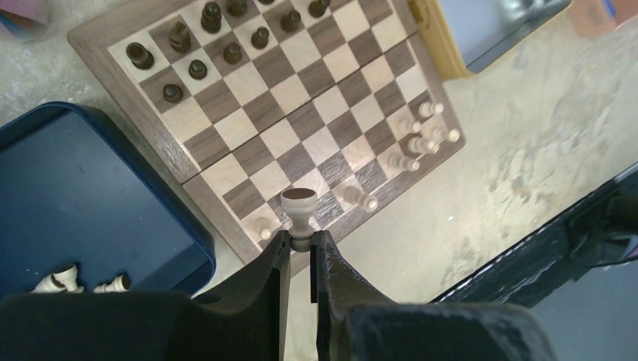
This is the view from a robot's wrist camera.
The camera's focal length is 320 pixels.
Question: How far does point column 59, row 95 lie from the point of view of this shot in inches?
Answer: 10.6

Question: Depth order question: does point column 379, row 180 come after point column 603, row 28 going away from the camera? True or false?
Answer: false

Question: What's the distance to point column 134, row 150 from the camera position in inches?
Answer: 10.9

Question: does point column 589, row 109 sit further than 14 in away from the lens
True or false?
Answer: true

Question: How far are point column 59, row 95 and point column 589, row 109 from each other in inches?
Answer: 26.2

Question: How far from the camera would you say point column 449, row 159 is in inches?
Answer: 16.3

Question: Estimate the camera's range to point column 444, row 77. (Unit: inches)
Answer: 14.3

